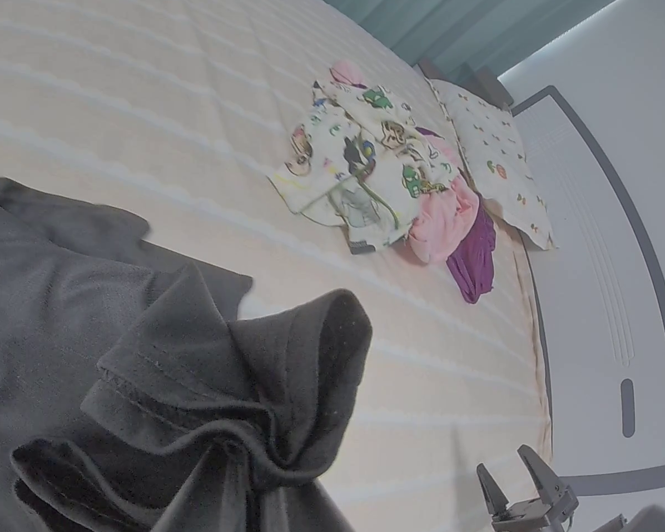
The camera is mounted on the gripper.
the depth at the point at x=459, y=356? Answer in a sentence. The z-distance from the camera to the point at x=459, y=356 is 45.4cm.
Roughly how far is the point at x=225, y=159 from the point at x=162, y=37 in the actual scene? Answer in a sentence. A straight line from the point at x=225, y=159 to the point at x=162, y=37 would be 21.7cm long.
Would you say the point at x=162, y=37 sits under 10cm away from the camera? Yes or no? no
